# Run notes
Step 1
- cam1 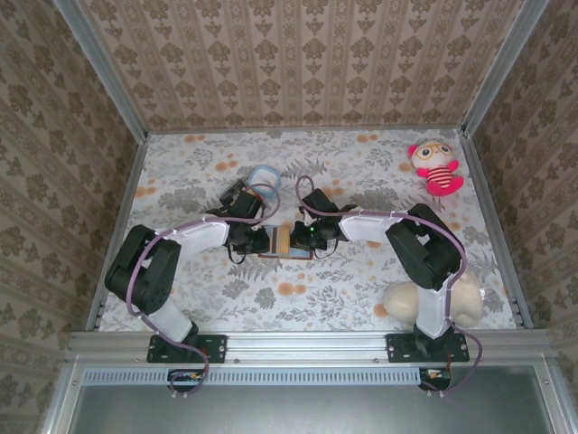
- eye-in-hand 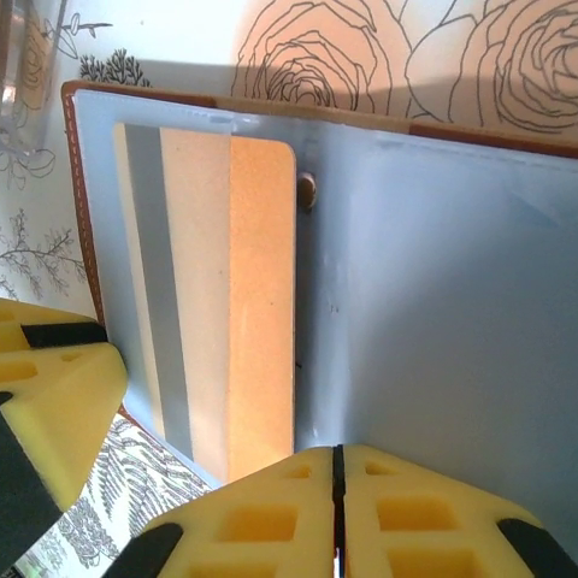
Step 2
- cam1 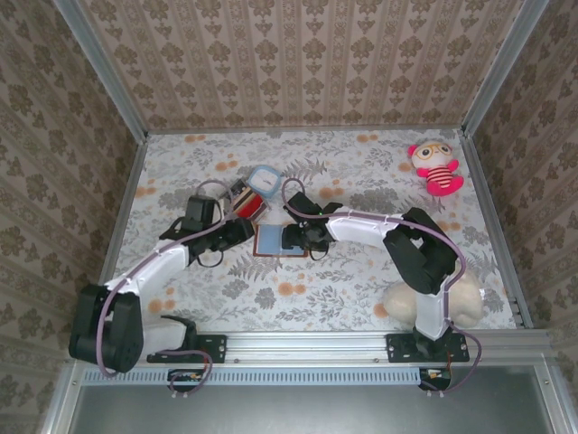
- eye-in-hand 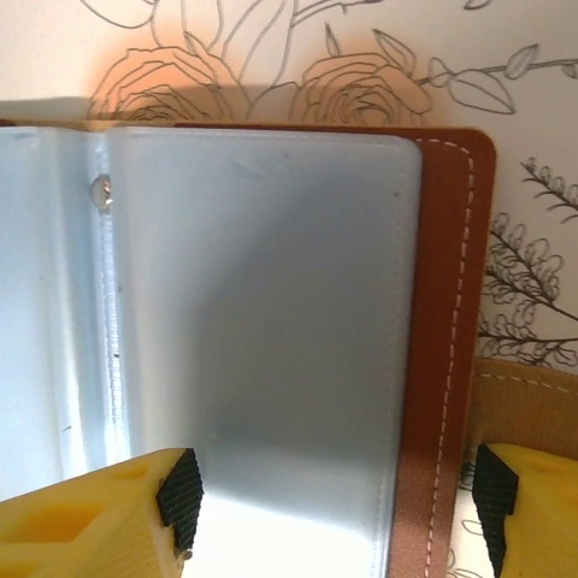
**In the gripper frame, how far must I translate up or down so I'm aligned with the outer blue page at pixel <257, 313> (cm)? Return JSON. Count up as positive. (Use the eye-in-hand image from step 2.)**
{"up_cm": 3.1}

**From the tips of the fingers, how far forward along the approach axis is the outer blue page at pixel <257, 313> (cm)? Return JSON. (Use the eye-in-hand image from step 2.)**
{"answer_cm": 0.6}

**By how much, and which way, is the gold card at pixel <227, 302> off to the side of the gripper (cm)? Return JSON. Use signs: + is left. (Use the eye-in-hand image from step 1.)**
{"left_cm": 2.2}

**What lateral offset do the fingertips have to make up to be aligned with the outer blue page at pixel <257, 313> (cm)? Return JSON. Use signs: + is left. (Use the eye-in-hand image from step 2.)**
{"left_cm": 1.5}

